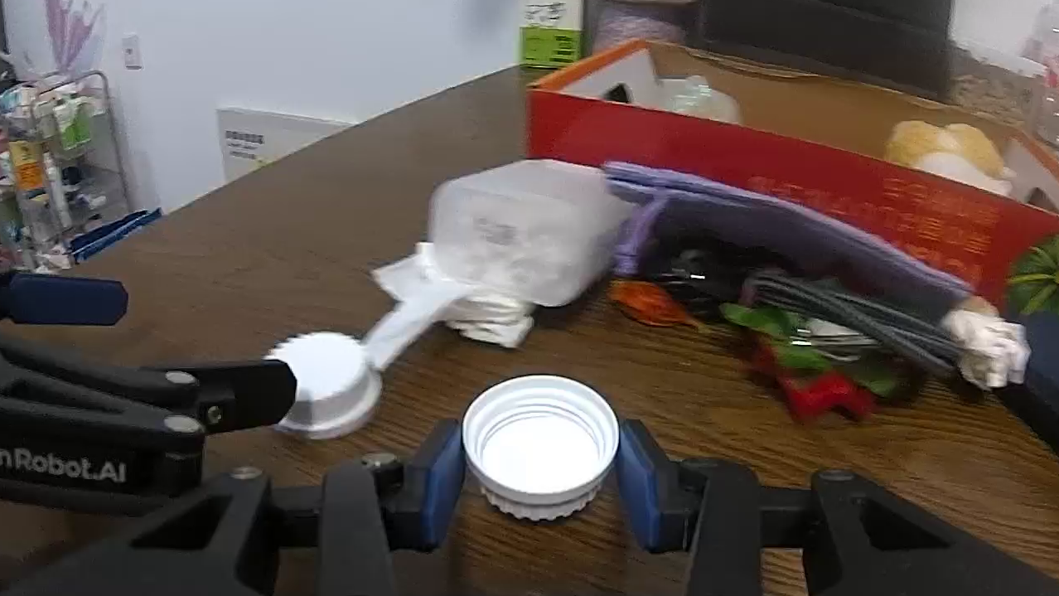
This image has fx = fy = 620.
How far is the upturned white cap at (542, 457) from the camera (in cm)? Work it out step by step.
True span ≈ 3.7 cm
Endpoints: (535, 374), (549, 521)
Apparent span = √((549 − 535)² + (521 − 374)²) = 148 px
Depth = focal length × true span ÷ apparent span = 620 × 3.7 ÷ 148 = 15.5 cm
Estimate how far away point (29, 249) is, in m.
1.47
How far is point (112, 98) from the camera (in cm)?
134.7
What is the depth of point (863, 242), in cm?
18.6
